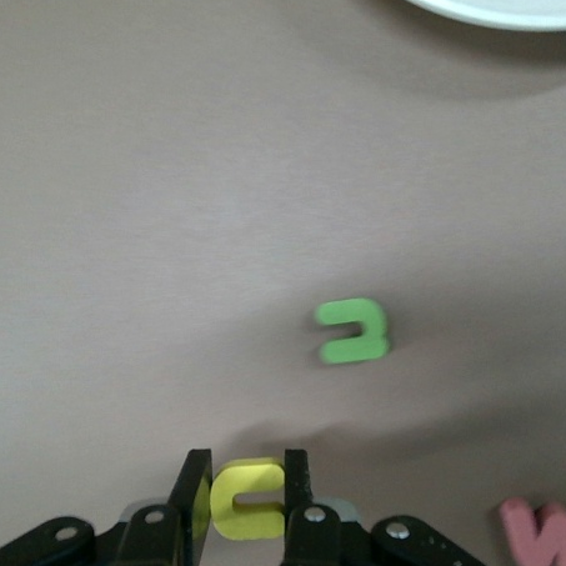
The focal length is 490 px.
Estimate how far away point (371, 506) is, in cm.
18.7
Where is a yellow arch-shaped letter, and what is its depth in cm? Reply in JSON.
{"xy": [238, 520], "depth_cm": 14.5}
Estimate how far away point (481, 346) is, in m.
0.181
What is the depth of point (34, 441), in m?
0.204
